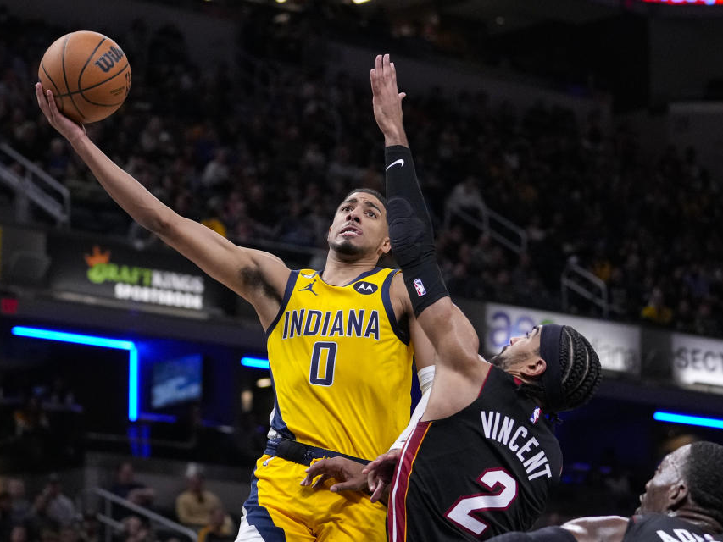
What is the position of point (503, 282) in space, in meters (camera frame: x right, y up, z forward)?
(2.30, -0.19, 20.62)

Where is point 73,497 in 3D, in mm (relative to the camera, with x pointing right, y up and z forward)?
(-3491, -2747, 15409)

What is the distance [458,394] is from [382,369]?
987 millimetres

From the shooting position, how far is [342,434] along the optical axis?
5.03 m

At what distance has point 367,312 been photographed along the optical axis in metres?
5.17

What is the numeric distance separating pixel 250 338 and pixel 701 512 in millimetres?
16658

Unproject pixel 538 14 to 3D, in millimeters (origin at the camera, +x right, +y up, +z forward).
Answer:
(4696, 6796, 33572)

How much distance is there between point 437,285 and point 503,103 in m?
25.3

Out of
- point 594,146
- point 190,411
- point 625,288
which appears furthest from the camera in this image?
point 594,146

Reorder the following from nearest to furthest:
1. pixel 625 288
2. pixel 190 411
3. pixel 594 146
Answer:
1. pixel 190 411
2. pixel 625 288
3. pixel 594 146

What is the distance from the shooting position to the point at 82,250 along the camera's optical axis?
16.1 m

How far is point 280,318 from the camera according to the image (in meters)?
5.27

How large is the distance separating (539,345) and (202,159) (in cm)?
1652

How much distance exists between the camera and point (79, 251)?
16.1 m

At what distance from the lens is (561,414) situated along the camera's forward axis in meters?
22.9

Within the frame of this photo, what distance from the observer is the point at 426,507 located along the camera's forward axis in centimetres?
408

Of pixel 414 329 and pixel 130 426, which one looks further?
pixel 130 426

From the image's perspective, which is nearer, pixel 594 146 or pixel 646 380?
pixel 646 380

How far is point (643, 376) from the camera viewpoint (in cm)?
2154

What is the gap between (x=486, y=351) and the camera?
1946 cm

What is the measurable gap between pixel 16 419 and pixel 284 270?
12105 millimetres

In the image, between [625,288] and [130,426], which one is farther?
[625,288]

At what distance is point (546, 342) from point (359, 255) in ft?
4.80
